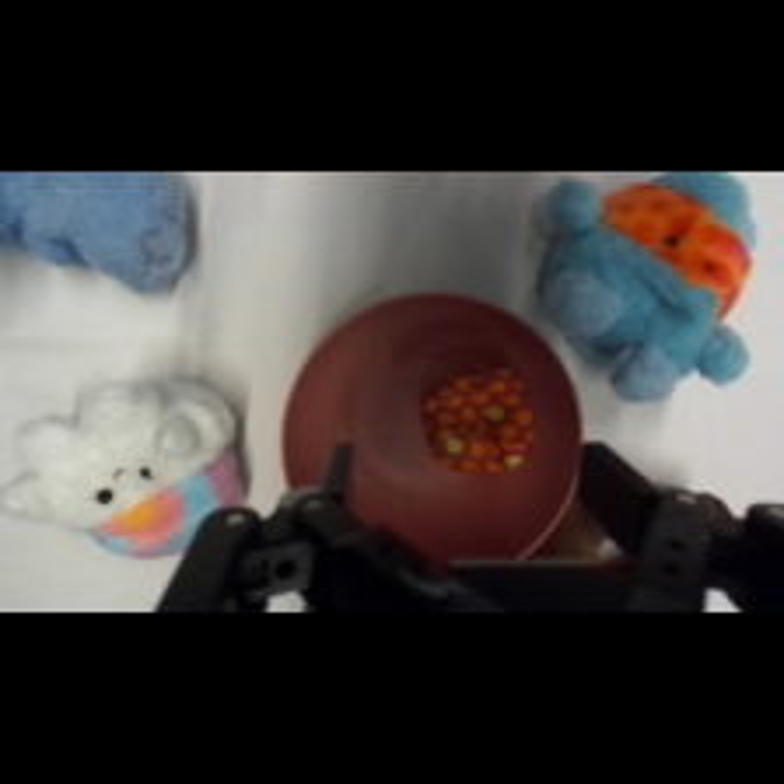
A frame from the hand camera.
In the picture, is the ball further left or further right than the white-and-pastel toy?

Right.

Is the ball less than 3 centimetres wide?

No.

Is the bowl at pixel <351, 393> to the right of the ball or to the left of it, in the image?

Left.

